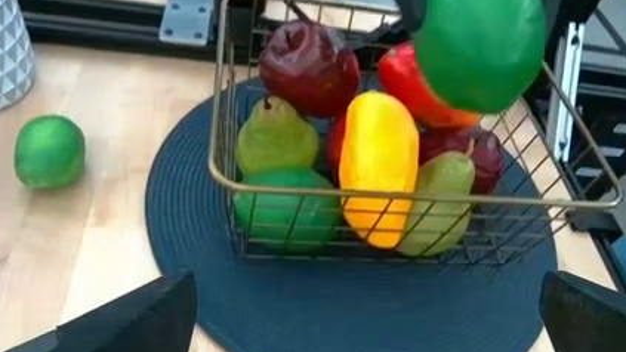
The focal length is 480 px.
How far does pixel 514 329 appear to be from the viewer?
0.380m

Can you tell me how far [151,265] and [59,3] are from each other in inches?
13.60

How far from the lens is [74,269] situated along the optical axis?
353 millimetres

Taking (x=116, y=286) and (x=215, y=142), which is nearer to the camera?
(x=215, y=142)

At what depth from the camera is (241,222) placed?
0.350 meters

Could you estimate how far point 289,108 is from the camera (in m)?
0.390

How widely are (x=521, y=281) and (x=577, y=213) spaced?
0.375 ft

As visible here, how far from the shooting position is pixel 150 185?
0.413 meters

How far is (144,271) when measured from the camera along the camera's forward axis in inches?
14.22

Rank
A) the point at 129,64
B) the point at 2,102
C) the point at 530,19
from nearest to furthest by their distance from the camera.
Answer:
the point at 530,19 → the point at 2,102 → the point at 129,64

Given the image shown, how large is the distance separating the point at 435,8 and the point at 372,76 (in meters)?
0.327

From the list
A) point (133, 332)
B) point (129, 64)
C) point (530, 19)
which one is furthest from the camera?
point (129, 64)

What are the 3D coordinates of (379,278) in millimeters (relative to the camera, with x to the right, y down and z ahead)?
(55, 85, 390)

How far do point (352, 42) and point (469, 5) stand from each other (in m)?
0.337

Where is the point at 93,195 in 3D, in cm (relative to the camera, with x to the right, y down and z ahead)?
(-18.2, 1.7, 40.0)

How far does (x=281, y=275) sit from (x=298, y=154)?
9.8 centimetres

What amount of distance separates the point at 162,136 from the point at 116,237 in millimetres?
119

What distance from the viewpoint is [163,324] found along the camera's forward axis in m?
0.089

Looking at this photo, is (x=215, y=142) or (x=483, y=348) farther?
(x=483, y=348)

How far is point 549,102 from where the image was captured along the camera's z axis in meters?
0.559

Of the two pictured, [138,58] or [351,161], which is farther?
[138,58]

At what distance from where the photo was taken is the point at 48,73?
491mm

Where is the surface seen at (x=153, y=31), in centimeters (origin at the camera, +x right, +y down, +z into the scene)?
(-17.5, -15.7, 54.0)
